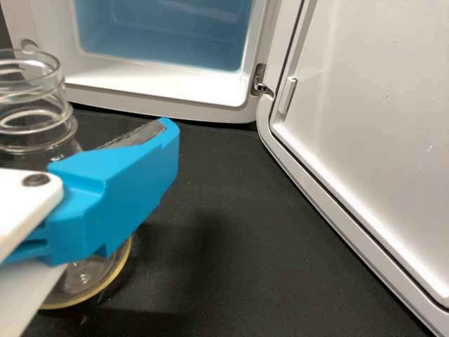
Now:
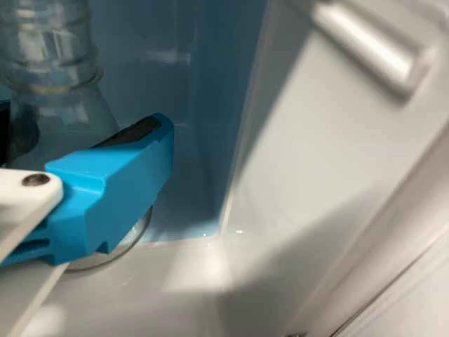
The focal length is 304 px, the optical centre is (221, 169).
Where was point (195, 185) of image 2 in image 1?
[229, 60]
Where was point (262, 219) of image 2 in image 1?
[254, 27]
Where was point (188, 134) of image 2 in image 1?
[230, 44]
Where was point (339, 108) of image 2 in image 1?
out of view
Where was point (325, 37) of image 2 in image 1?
out of view
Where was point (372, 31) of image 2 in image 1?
out of view
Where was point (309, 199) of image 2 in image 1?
out of view
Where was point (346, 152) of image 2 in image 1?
out of view
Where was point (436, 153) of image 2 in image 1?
out of view
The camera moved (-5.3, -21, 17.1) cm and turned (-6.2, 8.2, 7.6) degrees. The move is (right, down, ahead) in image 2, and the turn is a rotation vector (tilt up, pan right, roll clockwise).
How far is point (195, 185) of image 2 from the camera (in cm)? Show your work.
Same point in image 1: (229, 60)
Lens distortion: small
Corrected for the turn = (229, 60) rotated by (6.2, -8.2, -7.6) degrees = (167, 23)
Parallax in y = 23 − 185 = -162 px
Pixels from centre = 23 − 169 = -146 px
Depth = (focal length × move down − pixels from centre × move ahead) / parallax = (304 × (-21) − (-146) × 17.1) / (-162) = (-6384 − (-2496.6)) / (-162) = -3887.4 / (-162) = 24.0 cm
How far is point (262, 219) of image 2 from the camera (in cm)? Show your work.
Same point in image 1: (254, 27)
Lens distortion: small
Corrected for the turn = (254, 27) rotated by (6.2, -8.2, -7.6) degrees = (189, -16)
Parallax in y = -16 − 219 = -235 px
Pixels from centre = -16 − 169 = -185 px
Depth = (focal length × move down − pixels from centre × move ahead) / parallax = (304 × (-21) − (-185) × 17.1) / (-235) = (-6384 − (-3163.5)) / (-235) = -3220.5 / (-235) = 13.7 cm
